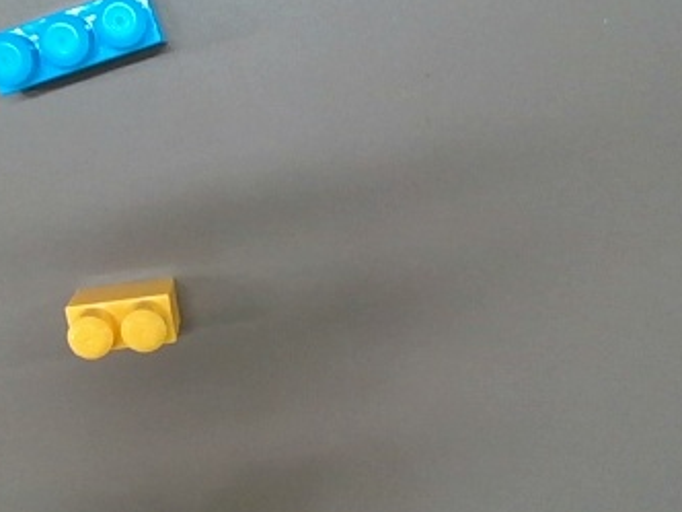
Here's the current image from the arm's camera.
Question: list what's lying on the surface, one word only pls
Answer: Bricks

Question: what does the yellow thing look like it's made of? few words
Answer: Probably molded plastic

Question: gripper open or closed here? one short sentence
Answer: Can't tell, the gripper isn't visible in this shot.

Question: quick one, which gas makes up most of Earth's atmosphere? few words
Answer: Nitrogen, about 78%

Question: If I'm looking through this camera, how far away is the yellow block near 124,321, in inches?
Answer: 17.7 in

